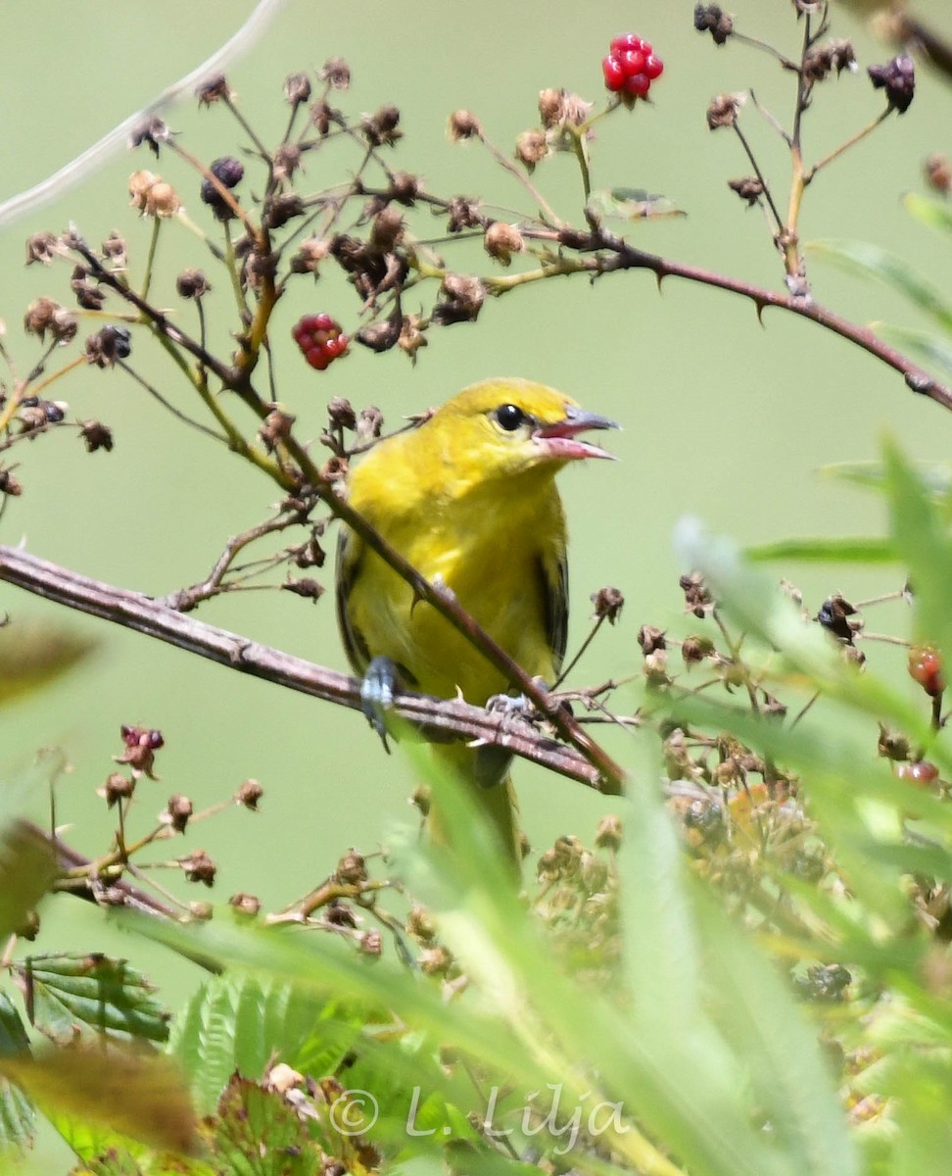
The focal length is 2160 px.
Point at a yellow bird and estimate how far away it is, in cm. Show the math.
Position in the image: (468, 555)
Opposite edges: (433, 834), (493, 382)
Size in pixels = √((493 − 433)² + (834 − 382)²) = 456 px
True size ≈ 9.2 cm
Distance = focal length × true size / size in pixels = 2160 × 9.2 / 456 = 43.6 cm
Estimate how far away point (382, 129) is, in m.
0.258
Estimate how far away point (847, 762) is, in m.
0.162
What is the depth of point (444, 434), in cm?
43.8
